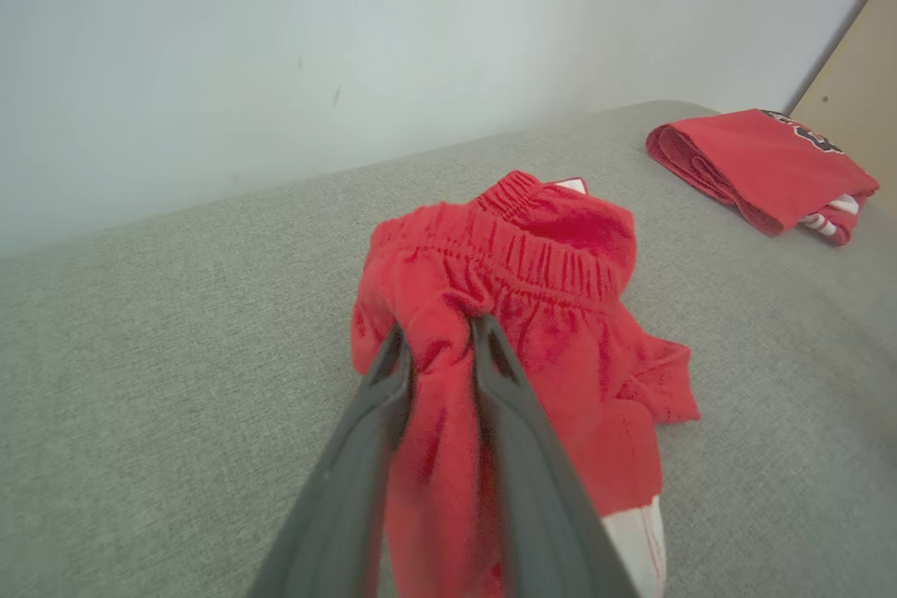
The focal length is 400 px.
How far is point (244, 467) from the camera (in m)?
0.165
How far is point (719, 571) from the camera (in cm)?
16.9
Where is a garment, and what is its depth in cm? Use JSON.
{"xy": [536, 250], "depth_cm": 11.9}
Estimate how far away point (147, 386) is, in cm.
18.3
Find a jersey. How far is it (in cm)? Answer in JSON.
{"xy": [761, 162], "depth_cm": 32.8}
